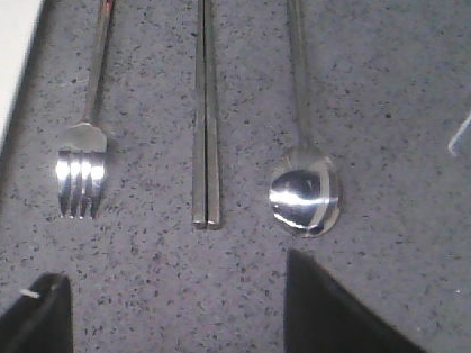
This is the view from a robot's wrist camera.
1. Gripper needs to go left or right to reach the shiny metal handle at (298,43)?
right
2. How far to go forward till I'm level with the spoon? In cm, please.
16.8
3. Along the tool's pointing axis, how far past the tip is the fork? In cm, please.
17.0
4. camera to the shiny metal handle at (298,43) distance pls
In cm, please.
34.9
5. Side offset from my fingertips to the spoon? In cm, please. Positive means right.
6.6
